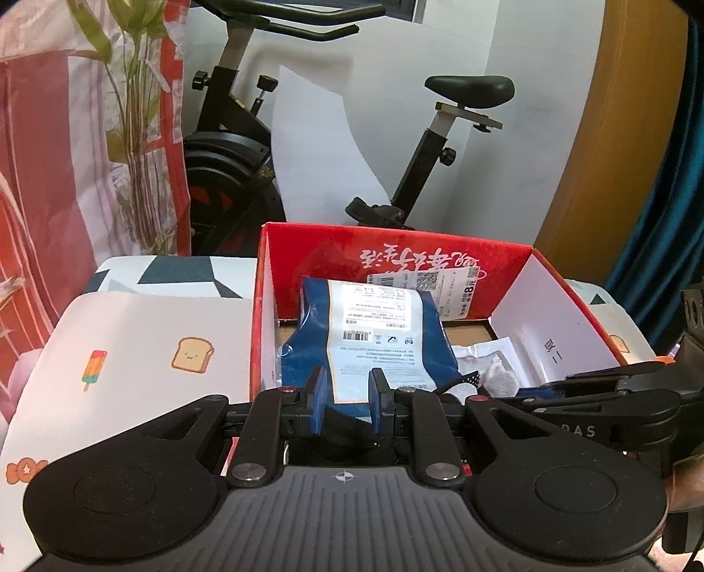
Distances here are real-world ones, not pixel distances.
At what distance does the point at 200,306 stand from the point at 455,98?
0.785 m

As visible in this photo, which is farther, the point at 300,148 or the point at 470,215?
the point at 470,215

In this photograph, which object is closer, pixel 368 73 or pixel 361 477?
pixel 361 477

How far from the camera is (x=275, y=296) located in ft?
1.064

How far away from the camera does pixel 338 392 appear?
24.6 cm

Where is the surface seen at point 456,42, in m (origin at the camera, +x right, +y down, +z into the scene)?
(0.379, -0.875, 0.826)

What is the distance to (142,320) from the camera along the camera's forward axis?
334mm

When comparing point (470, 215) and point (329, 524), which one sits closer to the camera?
point (329, 524)

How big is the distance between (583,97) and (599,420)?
77.7 cm

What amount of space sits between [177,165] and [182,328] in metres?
0.472

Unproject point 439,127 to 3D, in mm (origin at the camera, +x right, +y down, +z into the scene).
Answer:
(255, -462, 783)

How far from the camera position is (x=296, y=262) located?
307 millimetres

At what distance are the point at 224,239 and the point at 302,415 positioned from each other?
89.1cm

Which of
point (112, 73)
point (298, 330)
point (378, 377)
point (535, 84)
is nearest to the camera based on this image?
point (378, 377)

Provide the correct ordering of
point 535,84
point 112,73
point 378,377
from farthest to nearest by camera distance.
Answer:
1. point 535,84
2. point 112,73
3. point 378,377

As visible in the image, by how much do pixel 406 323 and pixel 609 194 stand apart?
71.5cm

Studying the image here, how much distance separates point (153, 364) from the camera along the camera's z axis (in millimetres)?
293

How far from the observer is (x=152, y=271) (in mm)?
408

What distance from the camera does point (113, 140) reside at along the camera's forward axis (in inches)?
14.45

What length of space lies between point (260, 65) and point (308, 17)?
1.710 ft

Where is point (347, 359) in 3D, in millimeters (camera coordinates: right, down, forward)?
(2, 52, 276)

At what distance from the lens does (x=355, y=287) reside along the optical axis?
0.992ft

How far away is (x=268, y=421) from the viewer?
0.281 ft
